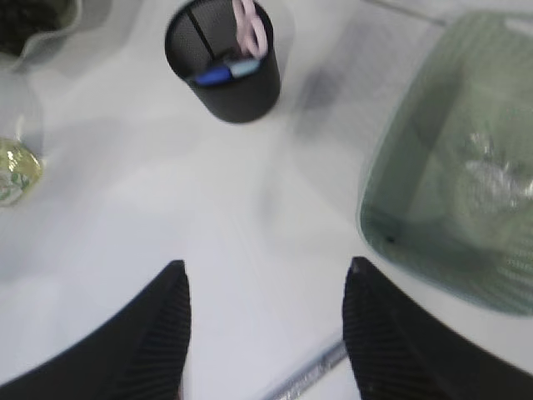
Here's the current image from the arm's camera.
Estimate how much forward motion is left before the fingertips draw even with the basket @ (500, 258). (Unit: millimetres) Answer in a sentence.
The forward offset of the basket @ (500, 258) from the gripper's fingertips along the gripper's pointing direction is 186mm.
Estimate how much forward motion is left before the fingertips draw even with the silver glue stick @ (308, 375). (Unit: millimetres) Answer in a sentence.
The forward offset of the silver glue stick @ (308, 375) from the gripper's fingertips along the gripper's pointing direction is 152mm.
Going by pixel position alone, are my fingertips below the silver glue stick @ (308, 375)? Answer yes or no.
No.
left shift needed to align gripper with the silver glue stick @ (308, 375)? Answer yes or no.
No.
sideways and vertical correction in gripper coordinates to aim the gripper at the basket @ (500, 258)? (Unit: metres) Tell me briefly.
Shift 0.202m right and 0.129m down.
